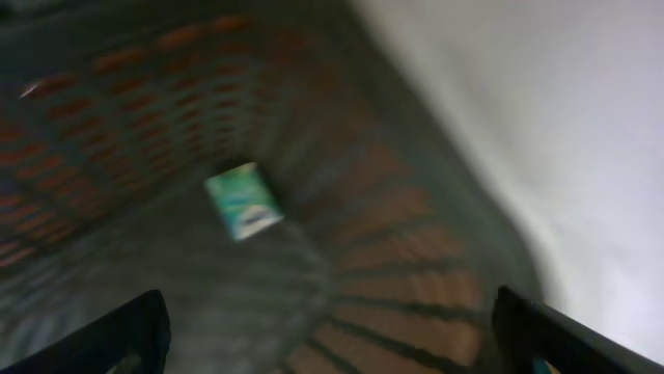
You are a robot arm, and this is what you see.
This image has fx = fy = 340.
Looking at the small green packet, how wide is it, in cm? A rough figure will do.
Answer:
The real-world width of the small green packet is close to 6cm.
